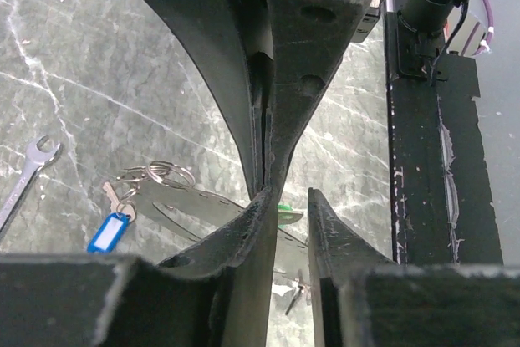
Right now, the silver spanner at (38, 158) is 35.4 cm from the gripper tips.
